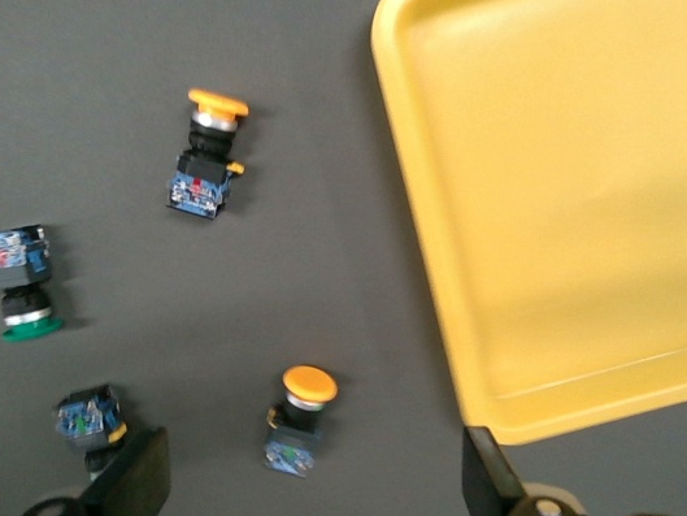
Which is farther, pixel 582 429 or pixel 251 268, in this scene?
pixel 582 429

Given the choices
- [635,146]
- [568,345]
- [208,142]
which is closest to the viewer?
[208,142]

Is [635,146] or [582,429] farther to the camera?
[582,429]

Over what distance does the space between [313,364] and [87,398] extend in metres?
0.174

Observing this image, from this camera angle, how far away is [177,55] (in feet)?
1.101

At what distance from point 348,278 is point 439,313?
72 millimetres

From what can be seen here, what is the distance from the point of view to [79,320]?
38.0cm

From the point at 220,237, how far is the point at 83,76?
14.1 centimetres

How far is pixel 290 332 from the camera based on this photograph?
1.266 feet

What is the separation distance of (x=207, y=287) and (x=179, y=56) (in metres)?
0.162

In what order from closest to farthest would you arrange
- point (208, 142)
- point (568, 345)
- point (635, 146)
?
point (208, 142), point (635, 146), point (568, 345)

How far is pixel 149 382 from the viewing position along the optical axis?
15.52 inches

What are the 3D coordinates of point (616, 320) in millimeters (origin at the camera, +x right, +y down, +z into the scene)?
(209, 48, 385)

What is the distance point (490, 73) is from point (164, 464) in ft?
1.006

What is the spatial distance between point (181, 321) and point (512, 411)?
0.868ft

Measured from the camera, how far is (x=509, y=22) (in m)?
0.331

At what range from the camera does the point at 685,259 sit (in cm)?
37.4

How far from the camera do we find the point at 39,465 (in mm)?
411

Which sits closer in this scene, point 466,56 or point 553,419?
point 466,56

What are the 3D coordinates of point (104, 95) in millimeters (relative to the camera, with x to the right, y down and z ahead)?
(-163, -111, 341)

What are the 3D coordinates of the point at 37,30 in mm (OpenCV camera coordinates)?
(-203, -150, 330)

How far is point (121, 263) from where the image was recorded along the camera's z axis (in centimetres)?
37.0

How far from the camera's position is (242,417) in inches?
15.90
